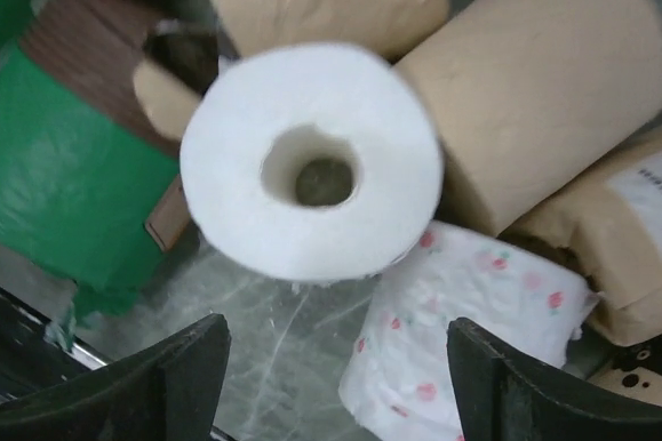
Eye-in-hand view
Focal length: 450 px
Query: After a 0.087 m push forward along its pointing axis, is the end effector still shy of the tan roll @ (388,27)? Return a boolean.
Result: True
Query: After a 0.05 m push forward along its pointing axis, is the end effector still shy of the bare white roll @ (286,107)? Return a boolean.
Result: True
Query: Is the bare white roll @ (286,107) within 0.02 m of the gripper's line of approach? Return a boolean.
Result: False
Query: In the photo, does the tan roll @ (388,27) appear to the left of the hand? Return a boolean.
Result: False
